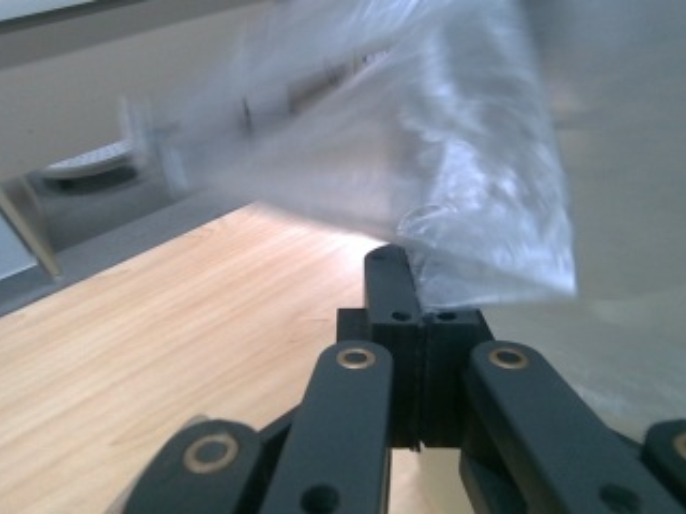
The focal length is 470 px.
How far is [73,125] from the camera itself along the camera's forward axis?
1252 millimetres

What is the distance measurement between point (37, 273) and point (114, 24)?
72.1 centimetres

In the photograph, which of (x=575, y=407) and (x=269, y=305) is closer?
(x=575, y=407)

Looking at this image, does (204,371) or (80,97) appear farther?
(80,97)

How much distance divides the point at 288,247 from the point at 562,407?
36.2 cm

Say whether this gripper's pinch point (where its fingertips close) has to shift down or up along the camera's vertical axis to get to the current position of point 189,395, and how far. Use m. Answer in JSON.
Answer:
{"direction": "down", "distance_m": 0.082}

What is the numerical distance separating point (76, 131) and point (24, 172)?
6.69 inches

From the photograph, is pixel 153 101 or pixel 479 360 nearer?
pixel 479 360

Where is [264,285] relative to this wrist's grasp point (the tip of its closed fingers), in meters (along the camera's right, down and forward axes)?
(-0.075, 0.016, 0.263)

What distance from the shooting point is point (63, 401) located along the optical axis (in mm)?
314

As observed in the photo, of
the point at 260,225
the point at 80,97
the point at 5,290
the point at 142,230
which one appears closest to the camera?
the point at 260,225

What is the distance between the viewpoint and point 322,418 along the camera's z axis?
0.060m

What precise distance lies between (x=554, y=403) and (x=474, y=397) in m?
0.012

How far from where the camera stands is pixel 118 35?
1.190 meters

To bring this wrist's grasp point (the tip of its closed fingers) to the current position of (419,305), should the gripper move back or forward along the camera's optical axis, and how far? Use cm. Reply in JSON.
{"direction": "back", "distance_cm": 2.6}

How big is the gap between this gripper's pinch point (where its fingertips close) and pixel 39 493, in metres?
0.271

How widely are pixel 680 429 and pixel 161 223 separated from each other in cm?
163.0

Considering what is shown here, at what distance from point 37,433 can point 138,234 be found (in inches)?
51.87

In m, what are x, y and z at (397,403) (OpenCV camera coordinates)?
(0.010, 0.026, 0.081)

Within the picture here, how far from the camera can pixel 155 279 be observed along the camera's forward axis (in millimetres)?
401

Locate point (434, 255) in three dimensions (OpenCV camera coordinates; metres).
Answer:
(0.020, 0.000, 0.099)

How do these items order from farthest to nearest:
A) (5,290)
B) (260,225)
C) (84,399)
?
(5,290)
(260,225)
(84,399)

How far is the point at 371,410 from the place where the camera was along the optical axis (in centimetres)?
6.1

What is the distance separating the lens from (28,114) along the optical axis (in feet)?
3.882

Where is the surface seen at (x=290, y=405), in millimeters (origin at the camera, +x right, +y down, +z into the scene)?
(-32, 92, 289)

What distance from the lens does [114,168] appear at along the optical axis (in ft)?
5.853

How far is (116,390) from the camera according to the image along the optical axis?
316 millimetres
